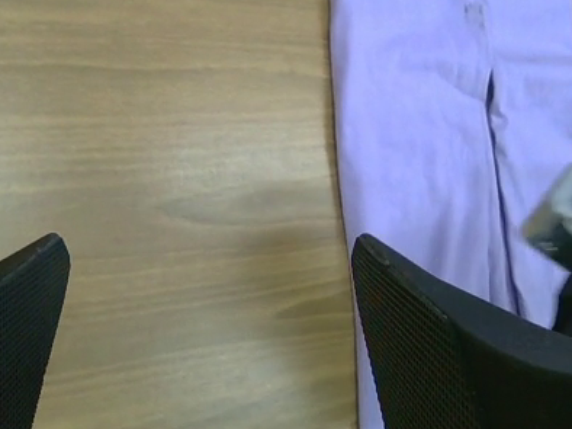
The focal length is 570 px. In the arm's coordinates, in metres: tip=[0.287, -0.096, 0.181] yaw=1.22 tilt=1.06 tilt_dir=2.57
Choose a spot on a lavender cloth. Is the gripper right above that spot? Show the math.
Lavender cloth: pixel (466, 93)
Going straight down, the gripper lands at: (101, 251)
Offset right in the picture ≈ 0.248 m
Offset up in the picture ≈ 0.110 m
Picture right, in the arm's axes = (cos(yaw), sin(yaw)) = (cos(1.22), sin(1.22)) = (0.344, 0.939)
Picture up, in the arm's axes = (-sin(yaw), cos(yaw)) = (-0.939, 0.344)
Move = offset right × picture right + offset up × picture up = 0.248 × (0.344, 0.939) + 0.110 × (-0.939, 0.344) = (-0.018, 0.271) m
Target = tip + move = (0.287, -0.096) + (-0.018, 0.271) = (0.269, 0.175) m
Length of the move = √((-0.018)² + 0.271²) = 0.272 m
Lined up (within 0.02 m)? 0.272 ≥ 0.02, so no
